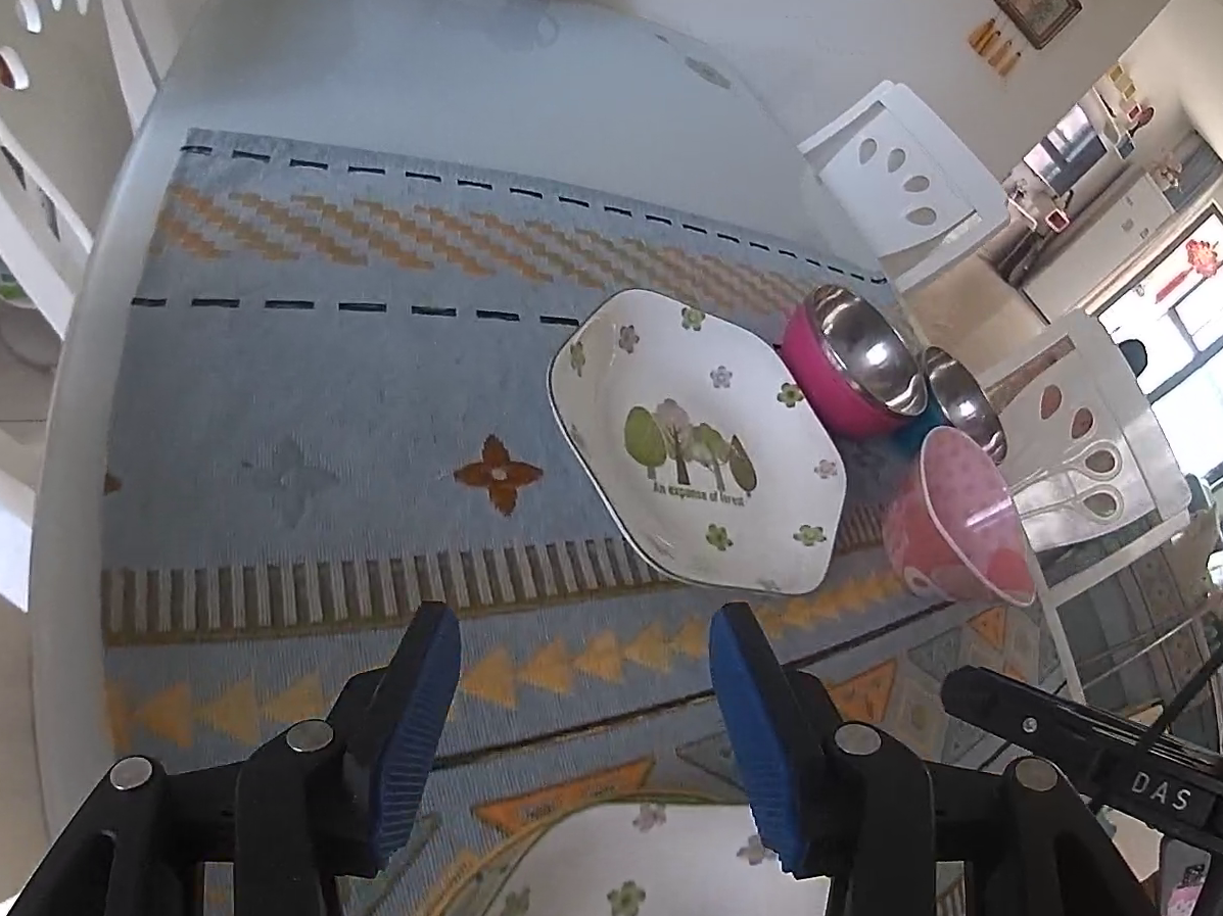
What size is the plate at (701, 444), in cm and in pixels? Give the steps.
Real span: about 19.1 cm
Edges: (612, 297), (792, 593)
Apparent span = sqrt((792 - 612)^2 + (593 - 297)^2) = 346 px
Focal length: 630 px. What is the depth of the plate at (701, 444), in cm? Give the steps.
Depth = focal length * real span / apparent span = 630 * 19.1 / 346 = 34.8 cm
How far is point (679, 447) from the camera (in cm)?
35.2
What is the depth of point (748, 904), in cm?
20.8
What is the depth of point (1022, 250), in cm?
385.6
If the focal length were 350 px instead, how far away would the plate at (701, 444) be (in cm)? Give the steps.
Depth = focal length * real span / apparent span = 350 * 19.1 / 346 = 19.3 cm
